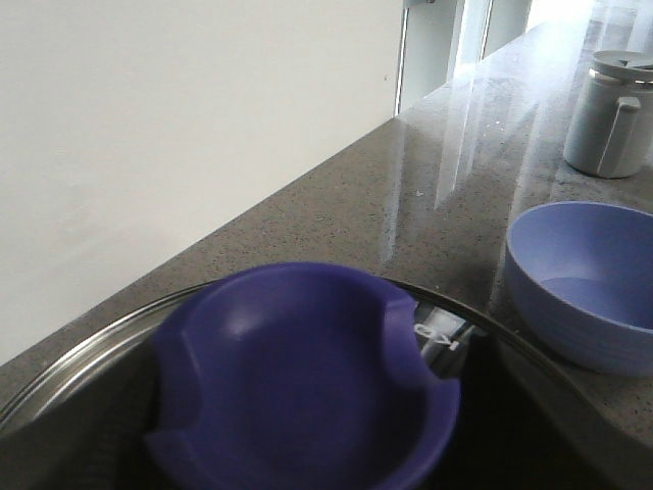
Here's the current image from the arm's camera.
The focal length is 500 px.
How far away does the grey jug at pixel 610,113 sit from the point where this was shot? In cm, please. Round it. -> about 54 cm
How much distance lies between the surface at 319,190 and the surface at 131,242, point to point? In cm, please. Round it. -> about 21 cm
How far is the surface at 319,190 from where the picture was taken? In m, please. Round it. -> about 0.54 m
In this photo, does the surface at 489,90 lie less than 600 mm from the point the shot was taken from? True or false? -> false
